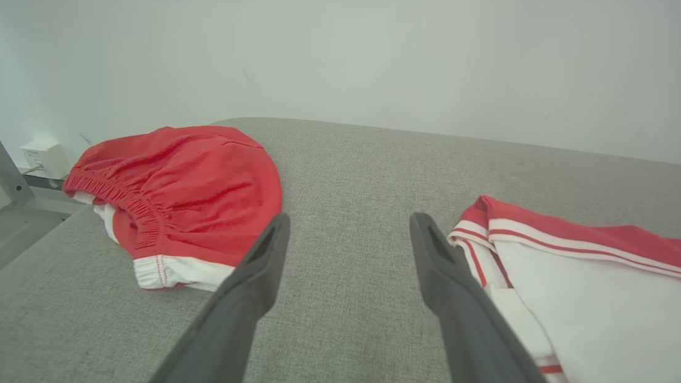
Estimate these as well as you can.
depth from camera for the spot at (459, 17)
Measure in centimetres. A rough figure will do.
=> 51 centimetres
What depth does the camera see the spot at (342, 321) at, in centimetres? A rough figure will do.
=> 18 centimetres
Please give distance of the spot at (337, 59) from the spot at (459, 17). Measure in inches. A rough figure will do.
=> 9 inches
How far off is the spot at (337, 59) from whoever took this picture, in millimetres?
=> 570 millimetres
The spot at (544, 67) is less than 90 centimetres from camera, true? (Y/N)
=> Y
